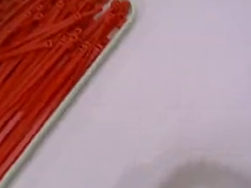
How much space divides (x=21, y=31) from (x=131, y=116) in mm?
168

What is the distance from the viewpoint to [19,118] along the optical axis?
34.2cm

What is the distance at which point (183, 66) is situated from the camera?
0.366 metres

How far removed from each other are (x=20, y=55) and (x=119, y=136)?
14.6 centimetres

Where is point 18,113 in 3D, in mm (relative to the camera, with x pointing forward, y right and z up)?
(344, -112, -21)

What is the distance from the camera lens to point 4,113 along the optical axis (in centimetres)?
34.4

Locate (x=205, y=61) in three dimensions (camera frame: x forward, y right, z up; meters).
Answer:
(0.365, 0.085, 0.035)

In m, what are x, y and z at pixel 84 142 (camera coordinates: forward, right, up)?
(0.335, -0.042, -0.048)

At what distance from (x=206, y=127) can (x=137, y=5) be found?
177 mm

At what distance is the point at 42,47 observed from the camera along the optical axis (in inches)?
14.53

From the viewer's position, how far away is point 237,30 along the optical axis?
1.249 ft

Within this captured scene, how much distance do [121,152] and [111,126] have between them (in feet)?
0.097

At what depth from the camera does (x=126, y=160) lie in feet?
1.056

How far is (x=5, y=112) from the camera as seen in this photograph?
345 millimetres

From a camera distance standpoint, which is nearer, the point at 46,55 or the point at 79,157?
the point at 79,157

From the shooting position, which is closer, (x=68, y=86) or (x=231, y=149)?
(x=231, y=149)

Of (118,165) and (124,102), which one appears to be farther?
(124,102)

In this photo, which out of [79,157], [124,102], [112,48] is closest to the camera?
[79,157]

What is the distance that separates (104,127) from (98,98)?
3.4 cm

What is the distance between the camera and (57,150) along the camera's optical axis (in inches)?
13.12

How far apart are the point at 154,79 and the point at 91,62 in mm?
71

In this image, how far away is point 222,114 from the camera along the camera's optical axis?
33.4 cm

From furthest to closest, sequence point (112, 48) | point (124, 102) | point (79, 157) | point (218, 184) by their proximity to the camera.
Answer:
point (112, 48) > point (124, 102) > point (79, 157) > point (218, 184)
